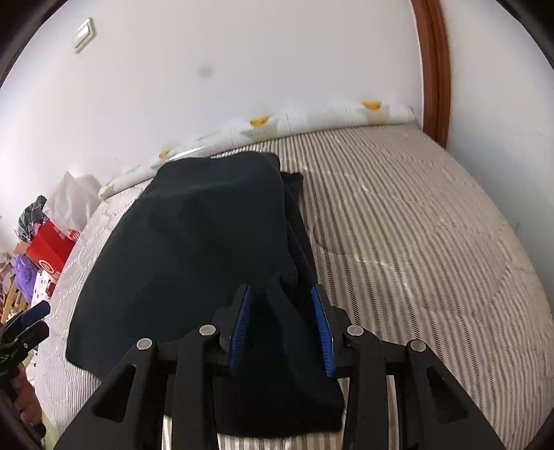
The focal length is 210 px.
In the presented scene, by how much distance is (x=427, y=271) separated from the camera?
156 millimetres

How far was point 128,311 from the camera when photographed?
12.5cm

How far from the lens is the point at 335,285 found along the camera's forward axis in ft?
0.578

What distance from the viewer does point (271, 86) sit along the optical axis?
0.382 metres

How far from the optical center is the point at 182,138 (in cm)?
45.5

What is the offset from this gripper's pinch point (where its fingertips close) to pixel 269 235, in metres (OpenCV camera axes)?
(-0.007, -0.037, 0.025)

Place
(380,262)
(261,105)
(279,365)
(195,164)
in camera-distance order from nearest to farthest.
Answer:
(279,365), (380,262), (195,164), (261,105)

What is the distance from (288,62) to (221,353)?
0.494 metres

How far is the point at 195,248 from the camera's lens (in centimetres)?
15.5

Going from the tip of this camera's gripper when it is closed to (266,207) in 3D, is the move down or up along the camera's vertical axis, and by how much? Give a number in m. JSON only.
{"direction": "up", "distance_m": 0.060}

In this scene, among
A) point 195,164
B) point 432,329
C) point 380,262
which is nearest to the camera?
point 432,329

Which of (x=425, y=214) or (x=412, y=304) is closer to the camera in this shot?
(x=412, y=304)

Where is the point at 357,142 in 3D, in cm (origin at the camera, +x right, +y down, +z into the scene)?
(13.1, -15.4, 31.2)

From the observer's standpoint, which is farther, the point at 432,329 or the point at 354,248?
the point at 354,248

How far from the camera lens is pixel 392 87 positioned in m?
0.364

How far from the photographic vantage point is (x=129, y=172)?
48.0 centimetres

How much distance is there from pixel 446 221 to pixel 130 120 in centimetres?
67.4

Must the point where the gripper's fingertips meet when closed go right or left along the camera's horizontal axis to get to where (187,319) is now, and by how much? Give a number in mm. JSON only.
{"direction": "left", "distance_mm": 59}

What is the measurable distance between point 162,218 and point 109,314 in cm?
10.2

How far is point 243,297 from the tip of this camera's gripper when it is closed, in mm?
33

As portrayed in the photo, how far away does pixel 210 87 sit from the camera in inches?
14.74

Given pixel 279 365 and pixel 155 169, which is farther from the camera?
pixel 155 169

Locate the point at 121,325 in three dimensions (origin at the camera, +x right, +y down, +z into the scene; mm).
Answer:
(-118, 67, 117)

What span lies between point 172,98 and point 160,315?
0.486m

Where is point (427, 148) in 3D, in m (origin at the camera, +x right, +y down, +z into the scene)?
(0.248, -0.145, 0.269)

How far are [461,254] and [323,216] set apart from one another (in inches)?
6.28

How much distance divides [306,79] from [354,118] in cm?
13.8
